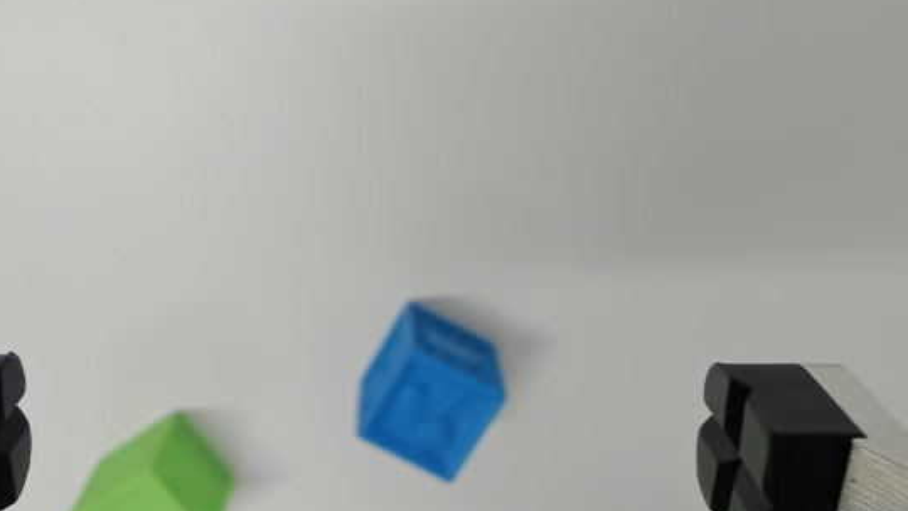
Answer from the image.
Measure the width of the blue cube seen at [432, 392] from the image. (Unit: centimetres)
6.8cm.
Q: distance between the plain white tabletop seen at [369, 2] and the blue cube seen at [432, 392]? (Unit: centimetres)
18.9cm.
What's the camera depth reading for the green cube seen at [150, 491]? (Unit: centimetres)
41.6cm.
The blue cube seen at [432, 392] — depth? (Unit: centimetres)
40.8cm.
